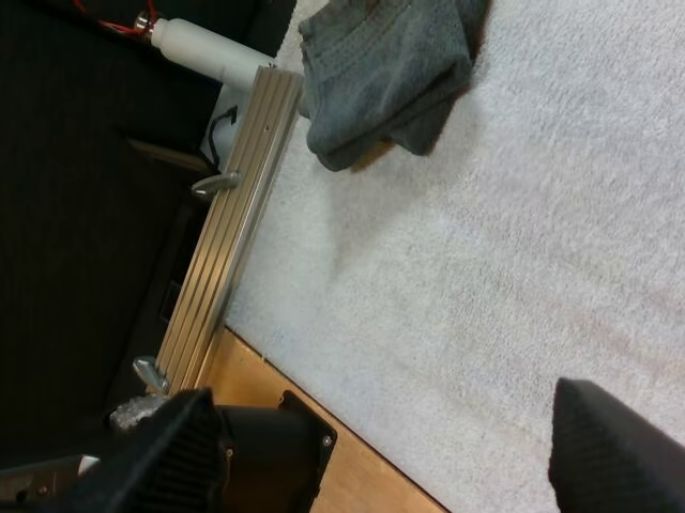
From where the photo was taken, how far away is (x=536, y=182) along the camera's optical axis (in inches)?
16.77

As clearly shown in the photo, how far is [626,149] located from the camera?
0.383 metres

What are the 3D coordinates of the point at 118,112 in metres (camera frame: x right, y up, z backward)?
(-0.295, 0.196, -0.834)

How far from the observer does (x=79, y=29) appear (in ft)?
2.530

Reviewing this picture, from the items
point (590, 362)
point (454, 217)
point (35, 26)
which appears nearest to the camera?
point (590, 362)

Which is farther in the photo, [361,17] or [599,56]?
[361,17]

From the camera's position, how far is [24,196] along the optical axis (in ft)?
2.620

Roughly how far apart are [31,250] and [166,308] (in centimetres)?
20.1

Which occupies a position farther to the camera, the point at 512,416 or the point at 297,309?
the point at 297,309

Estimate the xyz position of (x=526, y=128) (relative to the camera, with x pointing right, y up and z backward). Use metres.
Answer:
(0.118, 0.092, -0.438)

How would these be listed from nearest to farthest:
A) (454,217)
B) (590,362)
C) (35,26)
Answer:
1. (590,362)
2. (454,217)
3. (35,26)

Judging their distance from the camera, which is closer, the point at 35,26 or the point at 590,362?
the point at 590,362

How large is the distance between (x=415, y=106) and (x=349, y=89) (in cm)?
6.4

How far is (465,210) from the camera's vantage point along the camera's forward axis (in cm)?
46.6

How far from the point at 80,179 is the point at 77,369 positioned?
282 millimetres

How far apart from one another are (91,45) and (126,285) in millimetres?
327

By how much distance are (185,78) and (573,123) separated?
603mm

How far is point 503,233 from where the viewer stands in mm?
439

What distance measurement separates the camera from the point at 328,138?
1.681 ft

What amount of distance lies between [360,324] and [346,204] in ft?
0.354

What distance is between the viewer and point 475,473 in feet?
1.376

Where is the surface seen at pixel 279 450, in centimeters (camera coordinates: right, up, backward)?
(-5.1, -13.5, -47.8)

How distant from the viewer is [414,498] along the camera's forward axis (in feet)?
1.467
